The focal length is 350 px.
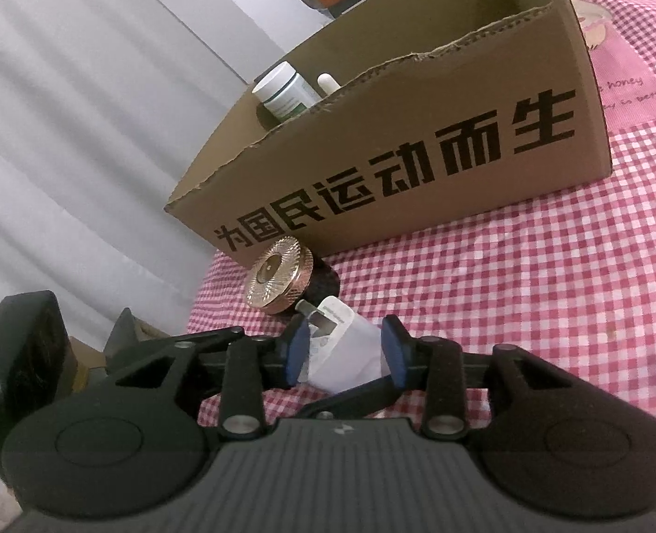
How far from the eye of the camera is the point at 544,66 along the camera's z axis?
10.2cm

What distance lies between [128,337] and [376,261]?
0.789 metres

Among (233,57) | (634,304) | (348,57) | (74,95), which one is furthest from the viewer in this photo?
(233,57)

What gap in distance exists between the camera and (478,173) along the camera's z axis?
16.4cm

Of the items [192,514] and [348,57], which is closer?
[192,514]

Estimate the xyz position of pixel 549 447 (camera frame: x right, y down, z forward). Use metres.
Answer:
(0.037, 0.032, 0.044)

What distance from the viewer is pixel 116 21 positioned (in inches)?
36.17

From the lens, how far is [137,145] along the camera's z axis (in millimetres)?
1025

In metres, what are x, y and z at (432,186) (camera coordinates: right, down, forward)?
(0.057, -0.044, 0.181)

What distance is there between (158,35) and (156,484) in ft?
5.154

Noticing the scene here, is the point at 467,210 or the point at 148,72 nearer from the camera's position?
the point at 467,210

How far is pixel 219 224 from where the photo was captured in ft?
0.859

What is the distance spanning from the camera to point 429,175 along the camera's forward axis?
0.175 metres

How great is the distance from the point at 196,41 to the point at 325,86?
1.425m

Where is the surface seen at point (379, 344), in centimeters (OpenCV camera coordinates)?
(2.2, 3.5, 14.9)

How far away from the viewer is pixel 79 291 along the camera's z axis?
0.866m

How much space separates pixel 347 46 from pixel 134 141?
1019mm

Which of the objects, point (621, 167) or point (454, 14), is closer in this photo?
point (621, 167)

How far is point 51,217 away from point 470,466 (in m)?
1.150

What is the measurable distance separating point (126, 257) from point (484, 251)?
1.080 metres

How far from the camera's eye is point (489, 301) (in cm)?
16.1

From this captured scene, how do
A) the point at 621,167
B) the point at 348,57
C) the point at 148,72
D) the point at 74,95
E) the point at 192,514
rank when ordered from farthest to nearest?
1. the point at 148,72
2. the point at 74,95
3. the point at 348,57
4. the point at 621,167
5. the point at 192,514

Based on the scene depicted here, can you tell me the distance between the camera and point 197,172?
28.8 cm
